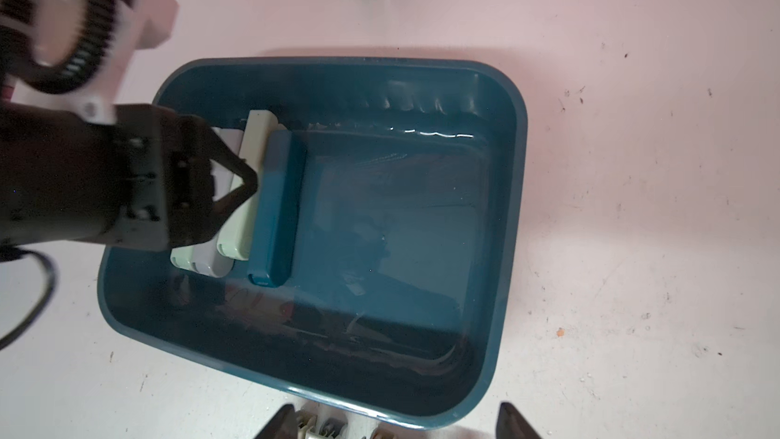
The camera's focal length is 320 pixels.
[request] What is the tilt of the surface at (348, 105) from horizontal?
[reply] 80°
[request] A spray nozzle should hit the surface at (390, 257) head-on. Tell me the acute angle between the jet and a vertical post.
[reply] 1°
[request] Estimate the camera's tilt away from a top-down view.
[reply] 22°
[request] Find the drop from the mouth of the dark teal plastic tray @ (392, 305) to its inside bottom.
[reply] 69 mm
